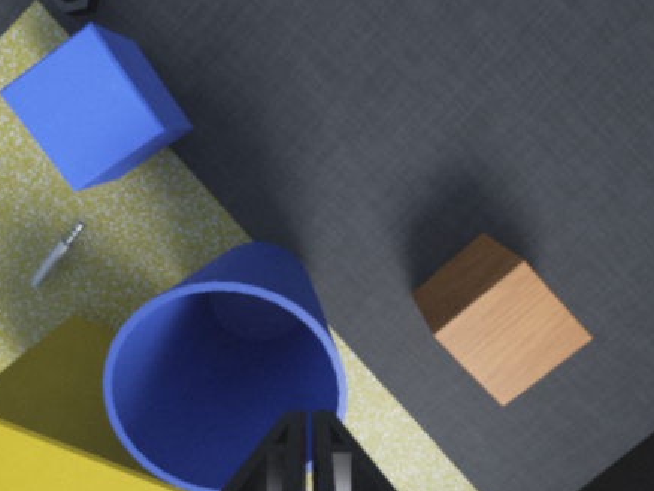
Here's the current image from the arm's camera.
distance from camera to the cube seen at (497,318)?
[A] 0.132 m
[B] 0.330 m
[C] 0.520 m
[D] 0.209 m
D
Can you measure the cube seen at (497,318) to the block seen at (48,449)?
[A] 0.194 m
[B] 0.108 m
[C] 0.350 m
A
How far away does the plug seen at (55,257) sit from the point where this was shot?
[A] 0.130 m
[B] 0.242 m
B
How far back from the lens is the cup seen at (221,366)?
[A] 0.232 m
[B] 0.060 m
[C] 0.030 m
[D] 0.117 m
A
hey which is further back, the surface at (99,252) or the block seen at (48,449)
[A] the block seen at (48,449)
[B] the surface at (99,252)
B
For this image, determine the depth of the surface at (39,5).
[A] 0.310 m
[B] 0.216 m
B
